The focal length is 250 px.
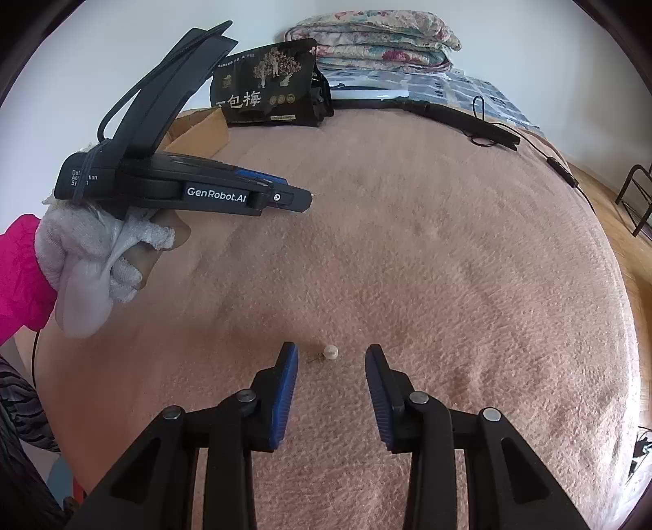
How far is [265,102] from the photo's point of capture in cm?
32.9

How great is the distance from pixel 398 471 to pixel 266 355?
101 millimetres

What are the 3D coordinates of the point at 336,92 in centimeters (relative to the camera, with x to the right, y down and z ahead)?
(1.7, -33.9, 35.2)

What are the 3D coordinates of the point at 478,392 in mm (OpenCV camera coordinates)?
(86, 62, 115)

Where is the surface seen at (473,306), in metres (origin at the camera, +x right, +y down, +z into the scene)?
(0.097, 0.015, 0.146)

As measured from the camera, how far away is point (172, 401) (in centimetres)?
12.8

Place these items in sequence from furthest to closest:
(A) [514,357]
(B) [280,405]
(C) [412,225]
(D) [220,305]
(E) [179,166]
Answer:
(C) [412,225]
(D) [220,305]
(A) [514,357]
(E) [179,166]
(B) [280,405]

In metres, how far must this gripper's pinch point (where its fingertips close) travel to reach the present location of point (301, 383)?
0.026

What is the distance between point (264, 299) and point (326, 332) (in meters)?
0.049

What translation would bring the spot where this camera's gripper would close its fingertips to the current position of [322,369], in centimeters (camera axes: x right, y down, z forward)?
(-0.4, 1.3, 0.7)

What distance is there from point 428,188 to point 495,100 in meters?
0.810

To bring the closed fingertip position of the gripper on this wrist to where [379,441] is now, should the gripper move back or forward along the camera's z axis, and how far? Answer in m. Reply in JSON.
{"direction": "back", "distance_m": 0.019}

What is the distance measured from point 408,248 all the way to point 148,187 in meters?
0.168

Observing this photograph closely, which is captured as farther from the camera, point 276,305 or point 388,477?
point 276,305

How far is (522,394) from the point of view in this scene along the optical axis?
108 mm

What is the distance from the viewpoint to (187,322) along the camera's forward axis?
0.528ft

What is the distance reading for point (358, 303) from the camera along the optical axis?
157mm

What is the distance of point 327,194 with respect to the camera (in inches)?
8.73

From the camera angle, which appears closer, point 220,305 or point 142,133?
point 142,133

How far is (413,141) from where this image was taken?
0.926 feet

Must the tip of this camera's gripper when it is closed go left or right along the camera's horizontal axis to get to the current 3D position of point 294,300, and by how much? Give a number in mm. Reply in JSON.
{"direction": "left", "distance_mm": 22}

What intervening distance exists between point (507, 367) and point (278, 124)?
1.463ft

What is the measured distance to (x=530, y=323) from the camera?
13.1 cm

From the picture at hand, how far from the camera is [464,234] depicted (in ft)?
0.591

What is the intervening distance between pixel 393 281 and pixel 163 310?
17.6cm

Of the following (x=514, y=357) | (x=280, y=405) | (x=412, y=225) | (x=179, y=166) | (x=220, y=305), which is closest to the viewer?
(x=280, y=405)

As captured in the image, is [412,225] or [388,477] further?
[412,225]
